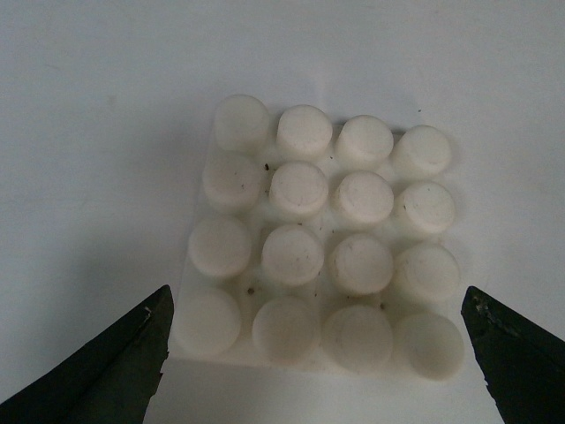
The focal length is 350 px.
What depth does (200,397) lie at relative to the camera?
0.482ft

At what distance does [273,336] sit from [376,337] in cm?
4.3

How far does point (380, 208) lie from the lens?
0.172 metres

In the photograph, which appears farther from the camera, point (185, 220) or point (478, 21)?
point (478, 21)

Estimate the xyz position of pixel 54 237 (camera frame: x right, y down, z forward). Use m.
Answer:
(-0.109, 0.010, 0.166)

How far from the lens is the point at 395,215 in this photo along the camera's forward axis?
0.178 meters

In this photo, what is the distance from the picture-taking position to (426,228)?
0.558 ft

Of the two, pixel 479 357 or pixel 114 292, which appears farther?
pixel 114 292

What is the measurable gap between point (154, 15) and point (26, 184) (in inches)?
5.01

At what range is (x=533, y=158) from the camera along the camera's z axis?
8.20 inches

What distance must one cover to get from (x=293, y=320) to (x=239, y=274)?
0.104 ft

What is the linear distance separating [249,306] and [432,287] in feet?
0.268

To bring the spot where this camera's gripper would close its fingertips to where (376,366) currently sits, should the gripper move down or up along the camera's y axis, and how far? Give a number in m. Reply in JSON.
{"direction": "down", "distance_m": 0.038}

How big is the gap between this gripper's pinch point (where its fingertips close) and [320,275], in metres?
0.064

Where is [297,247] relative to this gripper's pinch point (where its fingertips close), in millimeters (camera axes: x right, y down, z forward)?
(-1, -8, 58)

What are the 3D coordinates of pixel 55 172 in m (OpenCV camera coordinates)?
(-0.115, -0.022, 0.177)

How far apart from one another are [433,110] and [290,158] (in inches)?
3.89

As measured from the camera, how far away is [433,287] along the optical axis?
15.6cm

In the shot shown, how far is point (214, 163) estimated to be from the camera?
0.171 m

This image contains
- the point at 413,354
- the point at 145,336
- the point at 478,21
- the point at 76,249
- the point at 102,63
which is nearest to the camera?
the point at 145,336

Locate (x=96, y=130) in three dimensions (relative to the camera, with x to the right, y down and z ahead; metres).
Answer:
(-0.100, -0.046, 0.187)

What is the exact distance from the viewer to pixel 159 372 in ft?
0.299

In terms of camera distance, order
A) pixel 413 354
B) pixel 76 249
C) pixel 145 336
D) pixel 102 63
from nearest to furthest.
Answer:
1. pixel 145 336
2. pixel 413 354
3. pixel 76 249
4. pixel 102 63

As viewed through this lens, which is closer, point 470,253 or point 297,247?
point 297,247

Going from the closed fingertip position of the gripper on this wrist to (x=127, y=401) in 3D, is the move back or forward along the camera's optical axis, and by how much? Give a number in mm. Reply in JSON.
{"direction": "back", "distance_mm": 24}

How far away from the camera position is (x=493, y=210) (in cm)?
19.1

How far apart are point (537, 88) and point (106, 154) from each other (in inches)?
10.63
